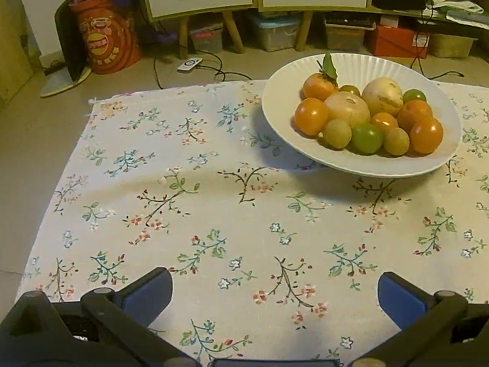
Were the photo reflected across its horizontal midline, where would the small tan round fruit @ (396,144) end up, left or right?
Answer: Right.
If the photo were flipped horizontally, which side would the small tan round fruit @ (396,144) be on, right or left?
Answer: Left.
